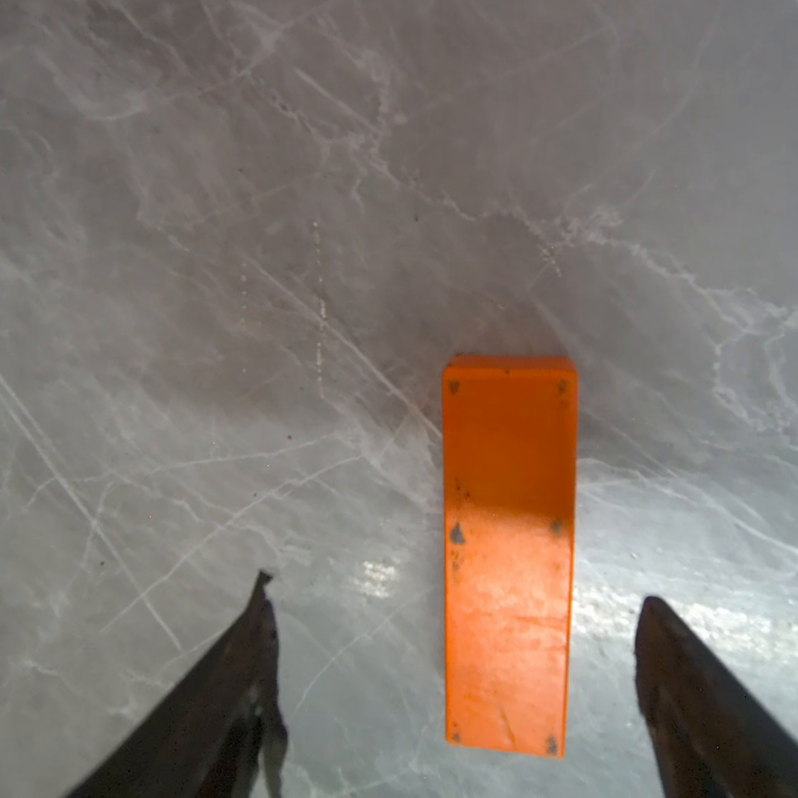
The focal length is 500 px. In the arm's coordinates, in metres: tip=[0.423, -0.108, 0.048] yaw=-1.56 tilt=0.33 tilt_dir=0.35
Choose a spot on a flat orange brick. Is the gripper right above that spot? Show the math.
Flat orange brick: at (508, 555)
Spot straight below the gripper: (468, 573)
Gap right in the image ≈ 0.009 m
Gap up in the image ≈ 0.004 m
Image right, in the arm's axes = (cos(yaw), sin(yaw)) = (cos(-1.56), sin(-1.56)) = (0.011, -1.000)
Image up, in the arm's axes = (-sin(yaw), cos(yaw)) = (1.000, 0.011)
Move = gap right × image right + gap up × image up = 0.009 × (0.011, -1.000) + 0.004 × (1.000, 0.011) = (0.004, -0.009) m
New position = tip + move = (0.423, -0.108) + (0.004, -0.009) = (0.427, -0.117) m
Length of the move = √(0.004² + (-0.009)²) = 0.010 m
Lined up (within 0.02 m)? 0.010 < 0.02, so yes
